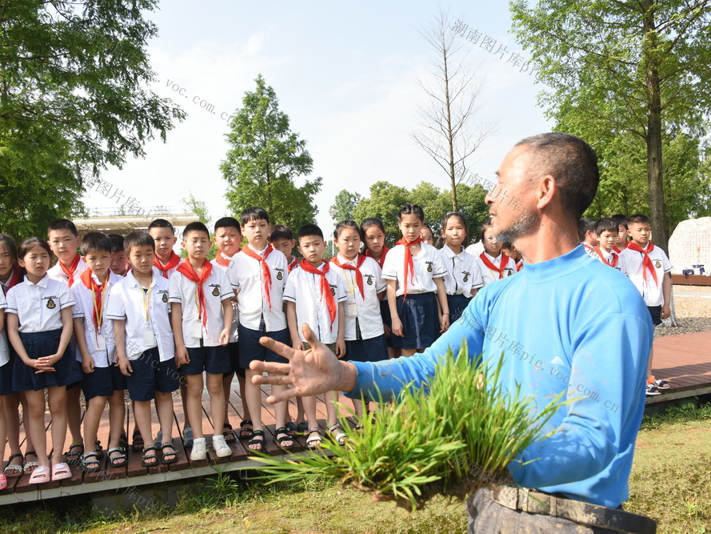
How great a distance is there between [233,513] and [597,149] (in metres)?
22.7

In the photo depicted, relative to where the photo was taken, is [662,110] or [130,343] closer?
[130,343]

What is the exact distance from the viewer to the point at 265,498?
4382 mm

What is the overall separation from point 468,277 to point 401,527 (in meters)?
3.07

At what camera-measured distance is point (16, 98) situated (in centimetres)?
743

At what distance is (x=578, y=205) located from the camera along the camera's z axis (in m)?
1.51

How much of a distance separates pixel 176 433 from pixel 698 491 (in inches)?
184

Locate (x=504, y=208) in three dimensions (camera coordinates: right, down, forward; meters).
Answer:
(0.44, -0.17, 1.55)

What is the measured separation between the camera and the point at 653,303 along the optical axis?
6196mm

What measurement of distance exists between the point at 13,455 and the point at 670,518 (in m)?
5.22

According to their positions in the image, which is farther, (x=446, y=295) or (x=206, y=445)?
(x=446, y=295)

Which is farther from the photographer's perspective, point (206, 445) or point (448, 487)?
point (206, 445)

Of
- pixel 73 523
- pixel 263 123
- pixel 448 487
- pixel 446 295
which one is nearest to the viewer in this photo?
pixel 448 487

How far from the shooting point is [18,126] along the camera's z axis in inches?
272

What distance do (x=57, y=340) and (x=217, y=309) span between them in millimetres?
1275

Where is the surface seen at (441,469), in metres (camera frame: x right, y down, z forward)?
(0.18, 0.43, 1.10)

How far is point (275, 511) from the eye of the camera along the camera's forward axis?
4127mm

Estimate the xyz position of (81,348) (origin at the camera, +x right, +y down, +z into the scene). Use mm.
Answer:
(-2274, 679, 4360)

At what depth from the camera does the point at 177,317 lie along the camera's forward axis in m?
4.52

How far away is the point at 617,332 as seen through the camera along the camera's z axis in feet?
4.00

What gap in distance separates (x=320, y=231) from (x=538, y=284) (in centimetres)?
384

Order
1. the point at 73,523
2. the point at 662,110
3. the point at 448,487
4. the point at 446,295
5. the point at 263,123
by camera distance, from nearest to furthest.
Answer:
the point at 448,487
the point at 73,523
the point at 446,295
the point at 662,110
the point at 263,123

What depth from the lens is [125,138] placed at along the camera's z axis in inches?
337
